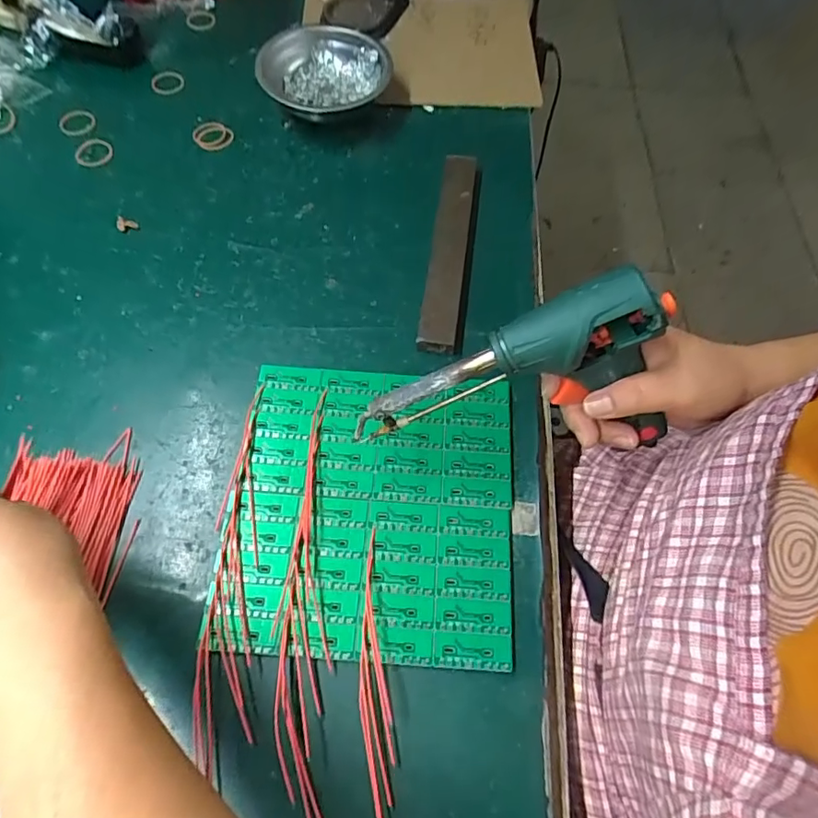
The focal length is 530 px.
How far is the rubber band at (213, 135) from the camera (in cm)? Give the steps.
Endpoints: (192, 136), (234, 136)
Real span ≈ 4.1 cm
Span in pixels = 234 - 192 = 42 px
Distance from the camera = focal length · real span / span in pixels = 530 · 4.1 / 42 = 51.7 cm
